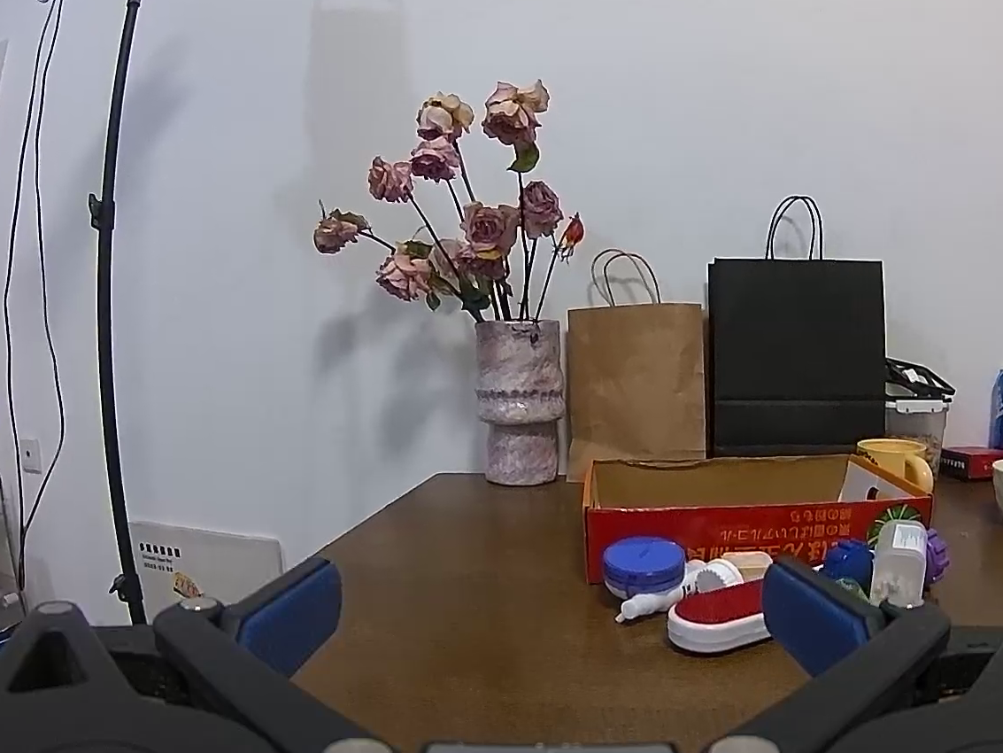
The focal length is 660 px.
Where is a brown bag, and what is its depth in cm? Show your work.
Pixel: (633, 359)
Edge pixels: (567, 364), (704, 364)
Apparent size = 704 − 567 = 137 px
Real size ≈ 20.6 cm
Distance = focal length × real size ÷ apparent size = 660 × 20.6 ÷ 137 = 99.2 cm
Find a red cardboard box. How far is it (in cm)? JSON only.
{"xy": [672, 491], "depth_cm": 77.3}
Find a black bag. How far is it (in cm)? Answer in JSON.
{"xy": [795, 331], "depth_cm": 87.4}
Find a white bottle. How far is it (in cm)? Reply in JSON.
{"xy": [898, 562], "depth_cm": 42.6}
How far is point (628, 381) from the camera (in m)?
0.964
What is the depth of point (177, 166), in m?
1.126
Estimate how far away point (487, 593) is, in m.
0.552
